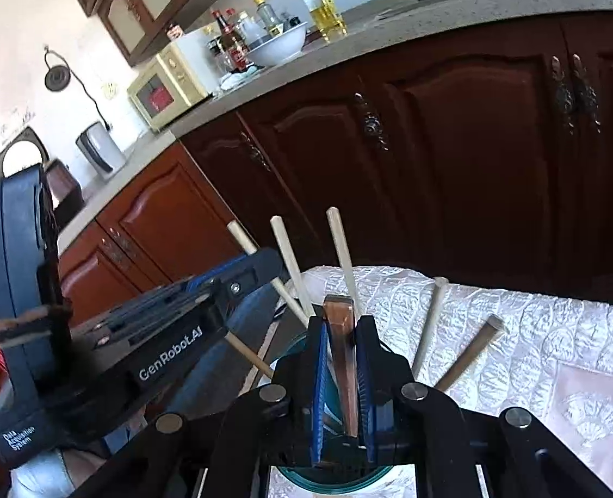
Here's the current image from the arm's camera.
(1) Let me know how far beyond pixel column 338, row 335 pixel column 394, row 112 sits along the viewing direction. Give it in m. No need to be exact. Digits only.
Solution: 0.51
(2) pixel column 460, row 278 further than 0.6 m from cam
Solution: Yep
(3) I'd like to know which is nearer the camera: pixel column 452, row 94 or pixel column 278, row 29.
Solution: pixel column 452, row 94
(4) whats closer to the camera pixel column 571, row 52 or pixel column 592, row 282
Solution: pixel column 571, row 52
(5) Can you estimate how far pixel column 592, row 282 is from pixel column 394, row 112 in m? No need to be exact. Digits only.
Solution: 0.64
